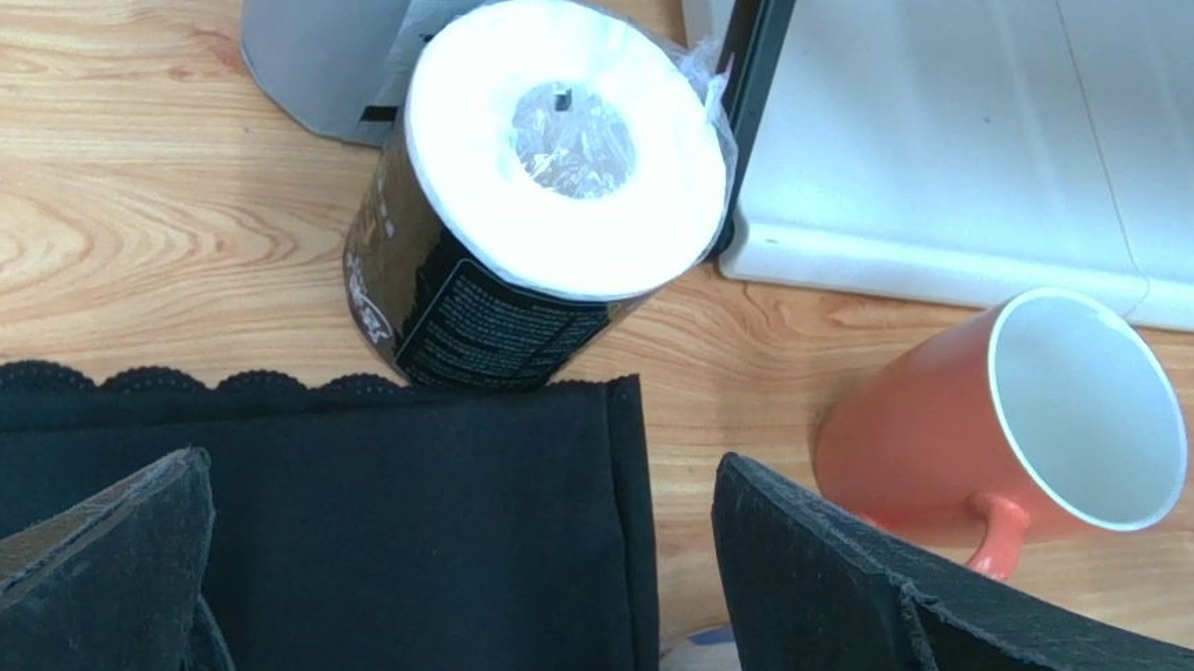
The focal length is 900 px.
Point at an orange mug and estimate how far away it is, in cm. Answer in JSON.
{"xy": [1000, 440], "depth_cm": 28.0}
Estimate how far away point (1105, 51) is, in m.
0.495
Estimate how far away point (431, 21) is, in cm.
28.0
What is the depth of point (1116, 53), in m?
0.496
